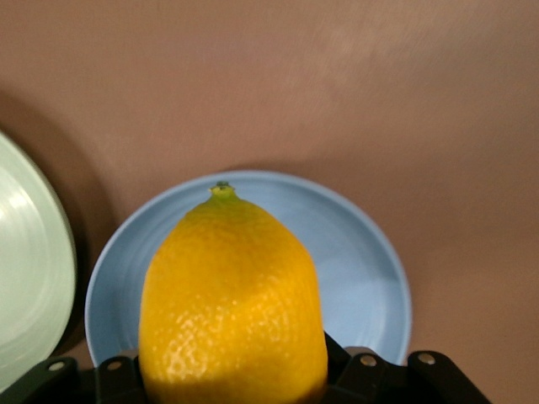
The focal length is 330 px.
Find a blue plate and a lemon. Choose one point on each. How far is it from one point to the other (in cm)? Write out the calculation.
Blue plate: pixel (362, 278), depth ≈ 20.5 cm
Lemon: pixel (231, 328), depth ≈ 8.0 cm
Difference in the image plane ≈ 6.9 cm
Depth difference = 20.5 − 8.0 = 12.5 cm
Total distance = √(difference in the image plane² + depth difference²) = √(6.9² + 12.5²) = 14.3 cm
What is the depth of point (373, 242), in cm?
19.0
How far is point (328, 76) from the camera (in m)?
0.192
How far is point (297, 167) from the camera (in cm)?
20.3
